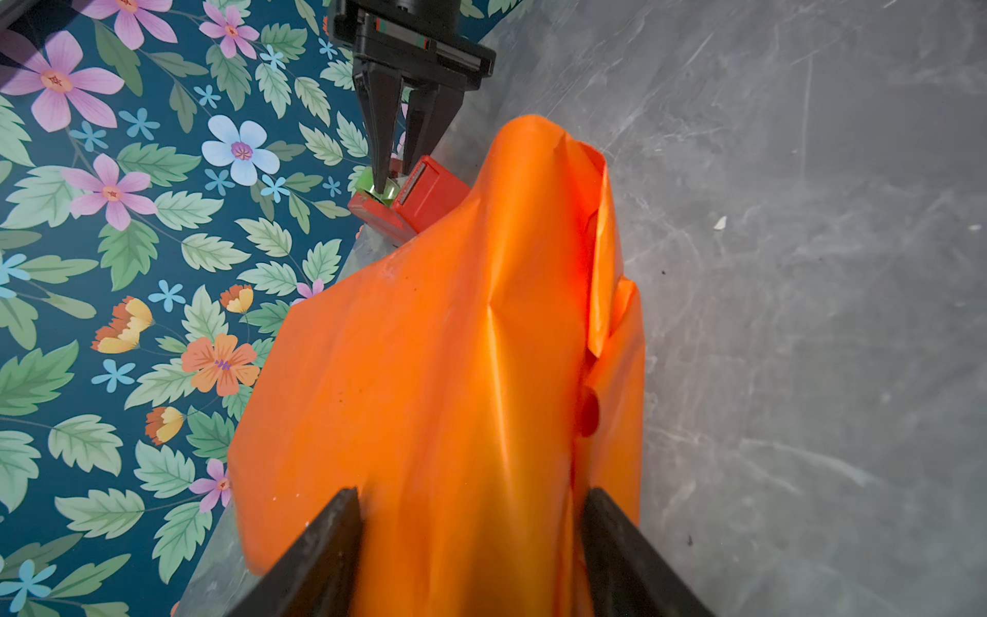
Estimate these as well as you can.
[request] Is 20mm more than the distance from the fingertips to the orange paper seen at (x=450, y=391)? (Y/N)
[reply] N
